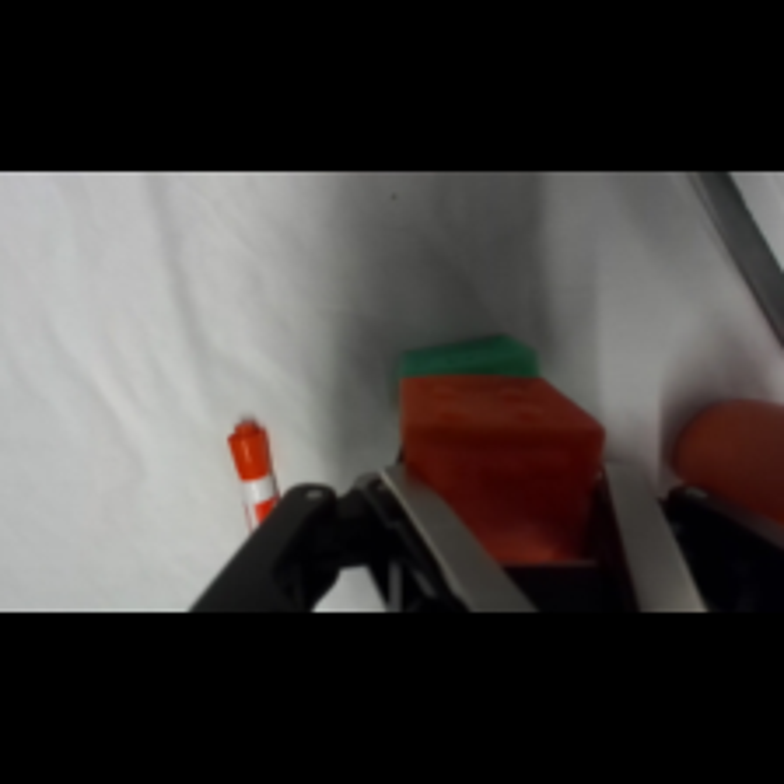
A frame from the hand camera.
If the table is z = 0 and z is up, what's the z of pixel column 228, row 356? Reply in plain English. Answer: Relative to the table, the height of pixel column 228, row 356 is 0.000 m.
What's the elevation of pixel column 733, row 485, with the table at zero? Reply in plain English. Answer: Relative to the table, the height of pixel column 733, row 485 is 0.047 m.
